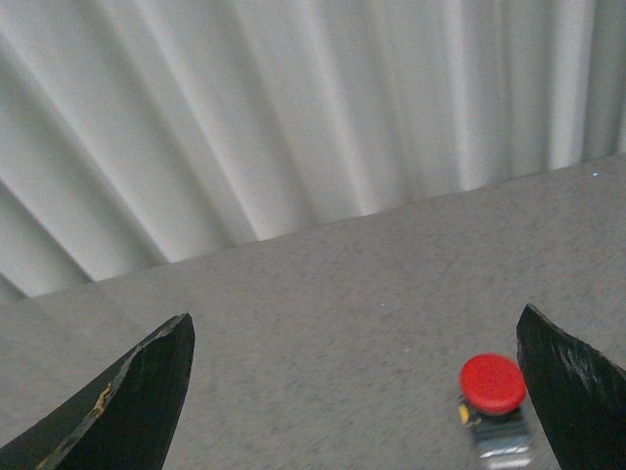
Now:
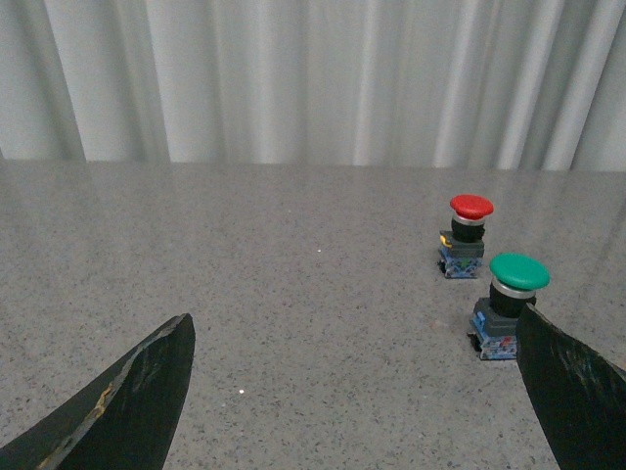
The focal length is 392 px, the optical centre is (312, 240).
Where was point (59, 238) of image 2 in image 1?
hidden
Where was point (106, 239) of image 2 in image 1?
hidden
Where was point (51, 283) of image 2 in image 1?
out of view
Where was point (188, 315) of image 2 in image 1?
on the gripper
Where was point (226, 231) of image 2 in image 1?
[217, 395]
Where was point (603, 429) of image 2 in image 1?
on the gripper
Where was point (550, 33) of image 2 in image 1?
out of view
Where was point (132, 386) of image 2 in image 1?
on the gripper
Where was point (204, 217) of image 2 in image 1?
[196, 371]
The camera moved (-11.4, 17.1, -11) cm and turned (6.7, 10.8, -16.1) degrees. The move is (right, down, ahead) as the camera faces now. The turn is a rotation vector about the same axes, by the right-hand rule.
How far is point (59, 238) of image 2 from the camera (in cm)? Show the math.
Match in image 1: hidden, so can't triangulate
Depth by eye ≈ 45.1 cm
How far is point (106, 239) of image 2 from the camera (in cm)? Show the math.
Match in image 1: hidden, so can't triangulate
Depth by eye ≈ 44.9 cm
